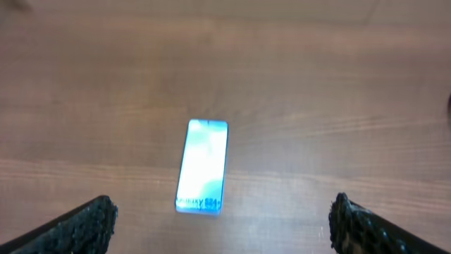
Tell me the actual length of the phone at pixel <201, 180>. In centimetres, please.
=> 16.2 centimetres
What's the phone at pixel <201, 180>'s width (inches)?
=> 2.8 inches
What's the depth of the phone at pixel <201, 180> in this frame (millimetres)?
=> 377 millimetres
